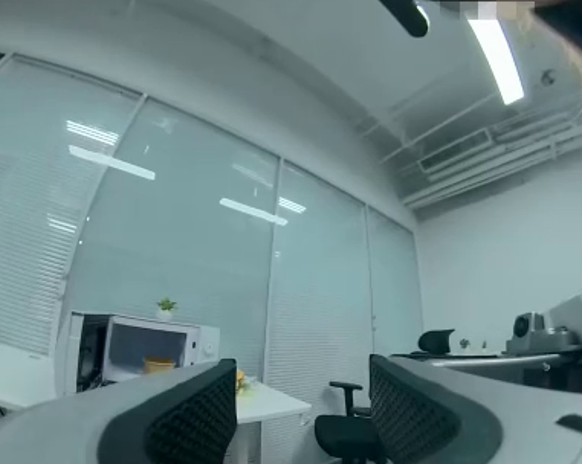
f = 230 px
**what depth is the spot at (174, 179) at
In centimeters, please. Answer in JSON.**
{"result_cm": 127}

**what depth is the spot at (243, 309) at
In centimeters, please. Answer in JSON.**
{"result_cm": 128}

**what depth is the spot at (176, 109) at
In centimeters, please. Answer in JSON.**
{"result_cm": 139}

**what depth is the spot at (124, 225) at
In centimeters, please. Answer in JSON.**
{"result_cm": 104}

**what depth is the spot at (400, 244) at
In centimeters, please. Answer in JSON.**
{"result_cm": 262}

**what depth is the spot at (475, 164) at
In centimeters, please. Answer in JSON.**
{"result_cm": 219}

